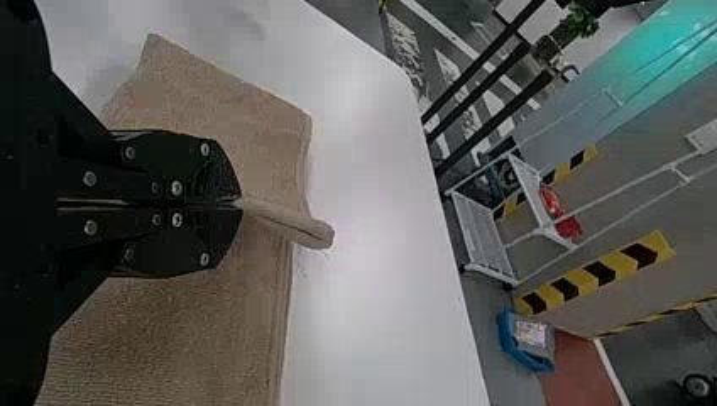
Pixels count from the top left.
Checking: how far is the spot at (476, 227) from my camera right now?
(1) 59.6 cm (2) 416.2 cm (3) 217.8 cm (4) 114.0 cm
3
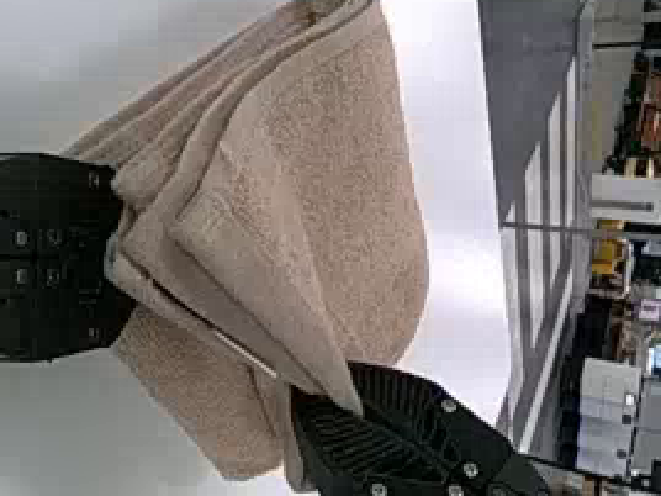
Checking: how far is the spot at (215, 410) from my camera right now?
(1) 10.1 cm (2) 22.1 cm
2
